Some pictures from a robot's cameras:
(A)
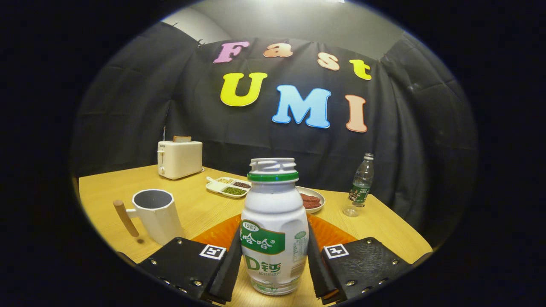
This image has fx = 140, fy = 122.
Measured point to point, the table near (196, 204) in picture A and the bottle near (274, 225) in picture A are 31.2 centimetres apart.
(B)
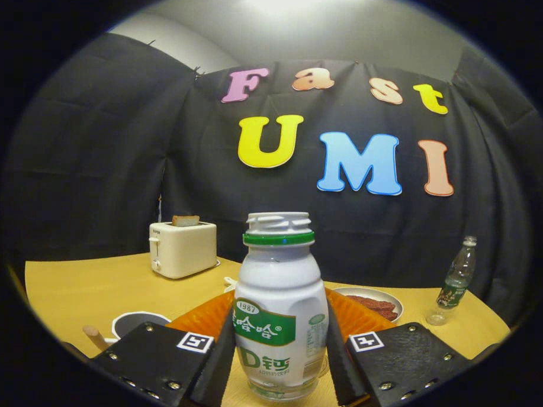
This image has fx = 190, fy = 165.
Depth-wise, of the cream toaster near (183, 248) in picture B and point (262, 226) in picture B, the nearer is point (262, 226) in picture B.
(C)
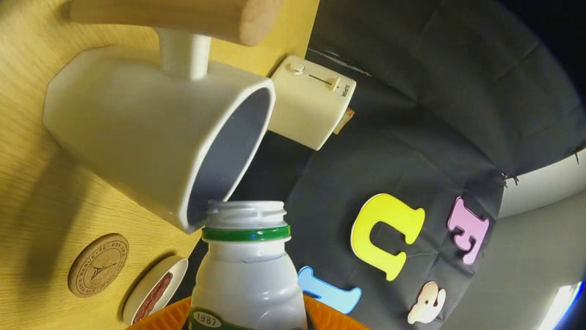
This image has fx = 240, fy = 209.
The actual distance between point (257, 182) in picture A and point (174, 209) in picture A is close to 15.7 centimetres.
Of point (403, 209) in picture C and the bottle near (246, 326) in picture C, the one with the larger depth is point (403, 209) in picture C.
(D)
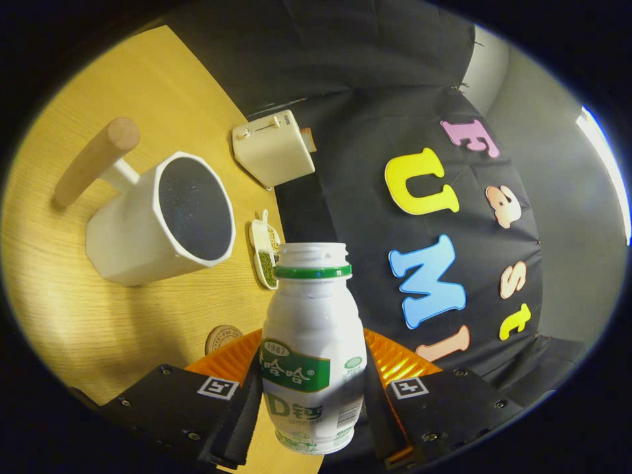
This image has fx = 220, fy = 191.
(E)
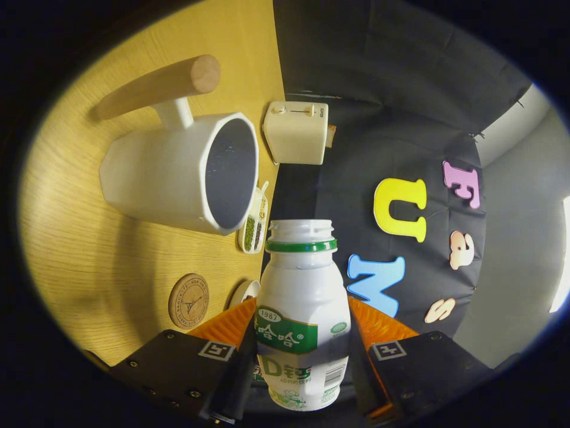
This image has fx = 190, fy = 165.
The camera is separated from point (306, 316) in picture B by 8.1 centimetres.
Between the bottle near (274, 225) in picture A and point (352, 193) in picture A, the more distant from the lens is point (352, 193) in picture A.
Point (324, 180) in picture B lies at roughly 67.2 centimetres from the camera.
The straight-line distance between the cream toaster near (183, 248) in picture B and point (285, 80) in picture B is 92.8 centimetres.
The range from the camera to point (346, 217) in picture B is 63.5 centimetres.
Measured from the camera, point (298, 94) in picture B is 73.9 centimetres away.
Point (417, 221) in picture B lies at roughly 54.2 centimetres from the camera.
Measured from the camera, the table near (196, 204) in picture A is 30.4 centimetres away.
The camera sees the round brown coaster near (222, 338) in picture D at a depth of 19.3 centimetres.
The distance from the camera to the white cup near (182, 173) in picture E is 7.6 centimetres.
